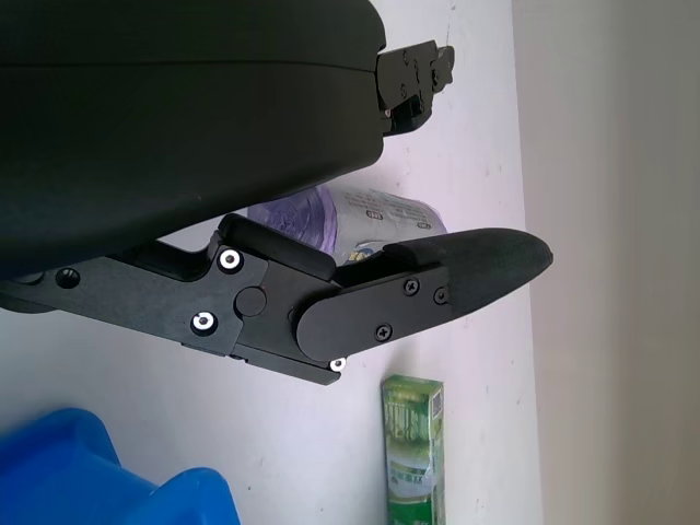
[request] Looking at this photo, would you say pixel (597, 102) is nearer to the camera than pixel (314, 405)? Answer yes or no.
[reply] No.
[request] Give the pixel coordinates of the lilac packet.
[reply] (372, 213)
[request] Distance, pixel (693, 335) to the green box at pixel (413, 448)?
[reply] Approx. 360 millimetres.
